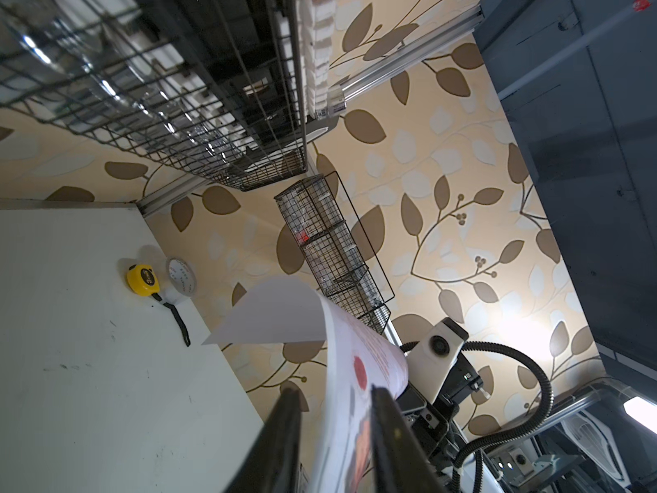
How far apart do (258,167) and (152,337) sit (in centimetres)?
40.8

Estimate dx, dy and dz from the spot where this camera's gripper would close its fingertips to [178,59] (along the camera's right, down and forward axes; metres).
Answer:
(-0.063, -0.121, 0.017)

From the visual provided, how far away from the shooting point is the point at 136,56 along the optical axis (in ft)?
0.32

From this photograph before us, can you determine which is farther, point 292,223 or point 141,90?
point 292,223

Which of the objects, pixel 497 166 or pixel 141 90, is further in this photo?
pixel 497 166

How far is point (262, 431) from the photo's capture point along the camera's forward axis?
7.4cm

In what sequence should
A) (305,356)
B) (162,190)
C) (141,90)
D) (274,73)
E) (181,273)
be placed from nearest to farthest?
(141,90) < (274,73) < (181,273) < (162,190) < (305,356)

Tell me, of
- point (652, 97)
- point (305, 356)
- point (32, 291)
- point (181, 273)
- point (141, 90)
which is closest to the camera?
point (141, 90)

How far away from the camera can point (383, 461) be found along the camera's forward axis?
0.230 feet

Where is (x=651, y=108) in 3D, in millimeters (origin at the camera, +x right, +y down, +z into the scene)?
(2546, -1020, 2075)

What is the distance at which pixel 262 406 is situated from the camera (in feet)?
2.64

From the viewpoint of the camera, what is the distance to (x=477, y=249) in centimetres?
75.8

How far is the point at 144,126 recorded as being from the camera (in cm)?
13.4

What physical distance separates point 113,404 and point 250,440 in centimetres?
34.6

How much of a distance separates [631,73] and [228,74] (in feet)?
11.04

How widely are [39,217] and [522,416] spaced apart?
4.008 feet

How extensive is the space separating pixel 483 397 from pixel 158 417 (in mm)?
835

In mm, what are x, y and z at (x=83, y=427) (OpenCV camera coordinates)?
(-310, 215, 359)

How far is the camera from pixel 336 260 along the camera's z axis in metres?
0.67

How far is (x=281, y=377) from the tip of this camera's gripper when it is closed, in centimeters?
77.8

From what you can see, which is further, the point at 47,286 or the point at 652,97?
the point at 652,97

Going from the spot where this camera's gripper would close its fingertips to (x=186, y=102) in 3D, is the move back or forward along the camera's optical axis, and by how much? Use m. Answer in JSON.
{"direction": "forward", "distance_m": 0.042}

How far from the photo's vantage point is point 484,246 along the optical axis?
0.76 m

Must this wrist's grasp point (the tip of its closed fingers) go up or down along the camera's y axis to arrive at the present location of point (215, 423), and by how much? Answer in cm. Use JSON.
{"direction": "down", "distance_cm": 28.9}

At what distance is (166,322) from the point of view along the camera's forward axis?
0.58 metres

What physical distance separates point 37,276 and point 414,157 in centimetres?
76.4

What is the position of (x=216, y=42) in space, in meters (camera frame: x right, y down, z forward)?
(-0.048, -0.081, 0.118)
